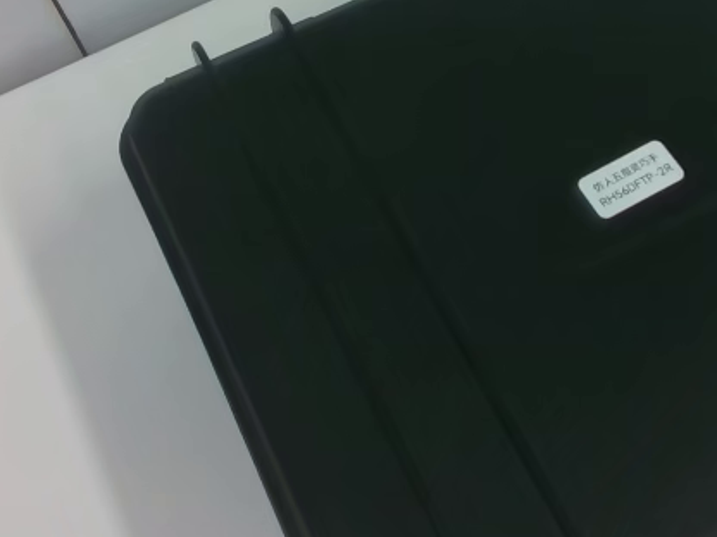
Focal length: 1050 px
> Quick check: width of the label? I need it in metres.
0.015
> Give an estimate of the overall length of the label. I need it in metres.
0.030
> What depth would a depth sensor at the camera report for the label? I need it in metres.
0.320
